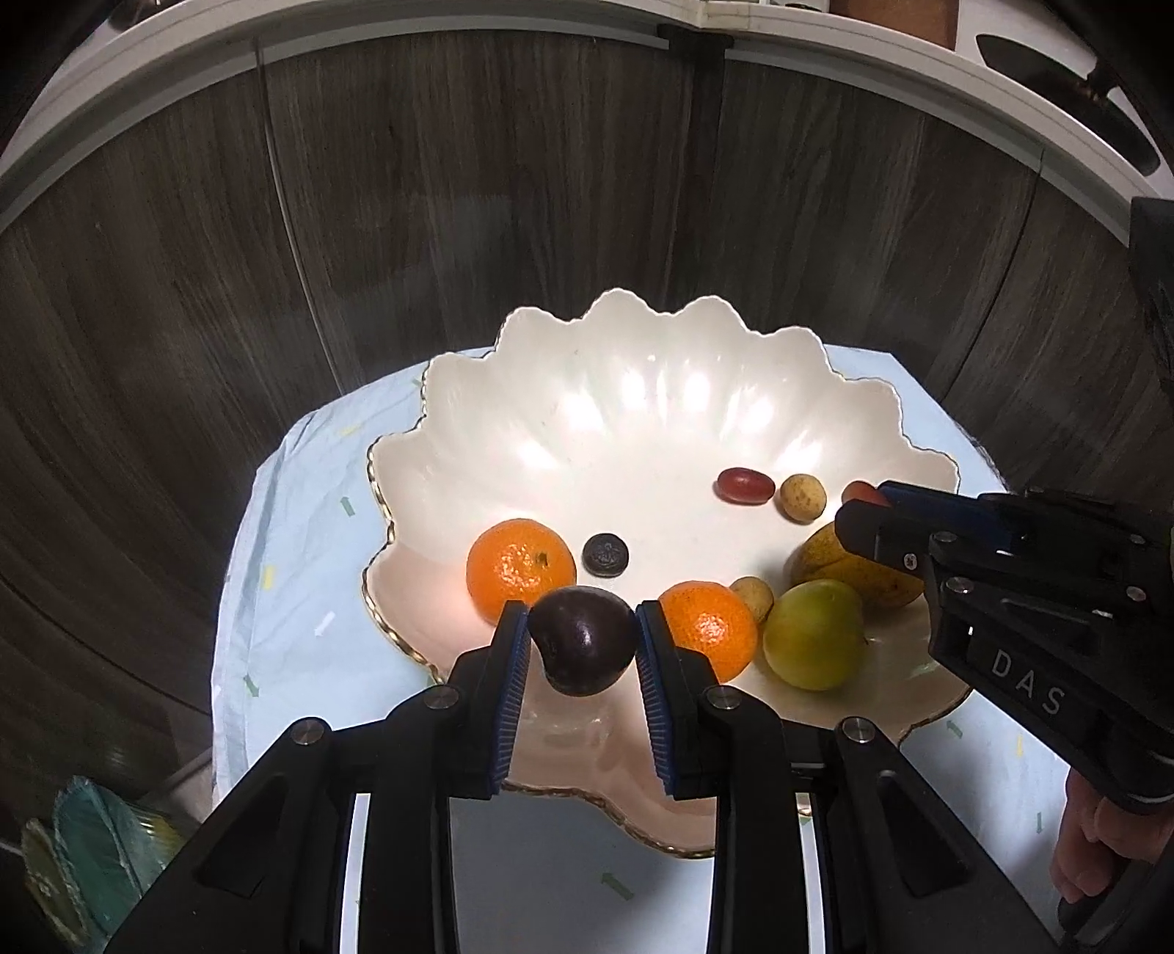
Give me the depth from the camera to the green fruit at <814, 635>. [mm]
Depth: 149 mm.
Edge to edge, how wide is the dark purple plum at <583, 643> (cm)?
Just about 2.6 cm.
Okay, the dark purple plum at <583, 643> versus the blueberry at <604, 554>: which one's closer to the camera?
The dark purple plum is nearer the lens.
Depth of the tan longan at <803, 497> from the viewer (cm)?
Roughly 21.6 cm.
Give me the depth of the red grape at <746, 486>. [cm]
22.7 cm.
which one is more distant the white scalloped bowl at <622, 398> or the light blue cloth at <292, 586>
The white scalloped bowl is more distant.
